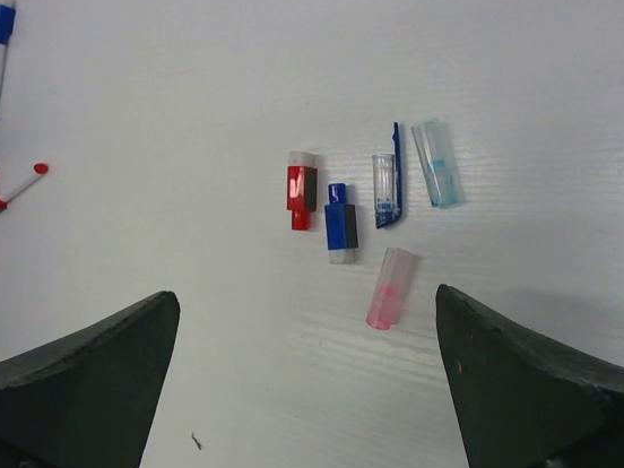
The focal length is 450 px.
Q1. camera to the point at (165, 131) distance pls
A1. 300 millimeters.

Q2. The point at (165, 81) or the point at (440, 387): which one is farther away from the camera?
A2. The point at (165, 81).

Q3. distance camera the point at (143, 230)
A3. 313 millimeters.

Q4. Distance of the point at (288, 383) from the lens?
A4. 248 millimeters.

